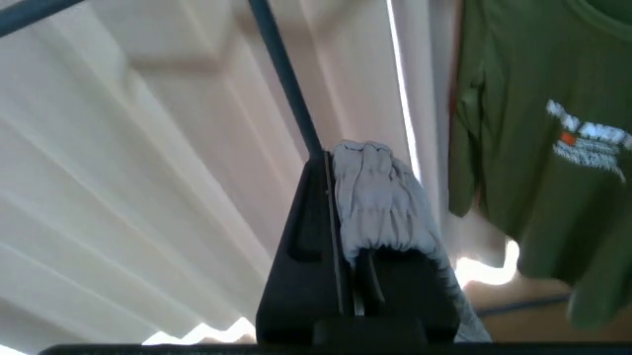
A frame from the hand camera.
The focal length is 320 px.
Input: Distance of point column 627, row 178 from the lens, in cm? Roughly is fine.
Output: Point column 627, row 178 sits about 39cm away.
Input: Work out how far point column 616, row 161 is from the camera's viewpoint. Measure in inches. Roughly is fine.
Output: The depth is 15in.
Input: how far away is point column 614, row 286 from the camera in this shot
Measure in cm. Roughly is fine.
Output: 48cm or so.
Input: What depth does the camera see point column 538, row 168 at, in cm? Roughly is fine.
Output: Looks like 50cm.
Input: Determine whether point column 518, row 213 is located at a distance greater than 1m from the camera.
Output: no
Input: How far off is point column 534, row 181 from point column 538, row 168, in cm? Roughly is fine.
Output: About 4cm, straight-line.
